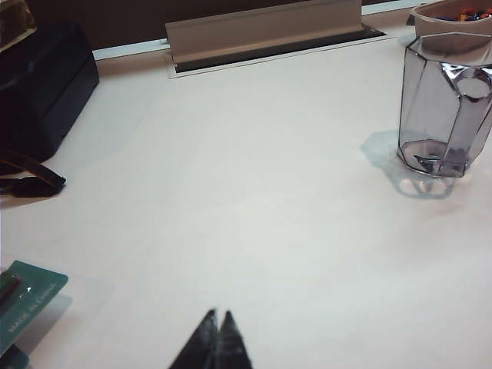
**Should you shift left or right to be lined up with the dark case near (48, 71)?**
My answer: left.

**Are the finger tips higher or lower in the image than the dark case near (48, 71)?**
In the image, the finger tips appear lower than the dark case near (48, 71).

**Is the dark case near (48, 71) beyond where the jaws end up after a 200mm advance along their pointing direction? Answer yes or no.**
Yes

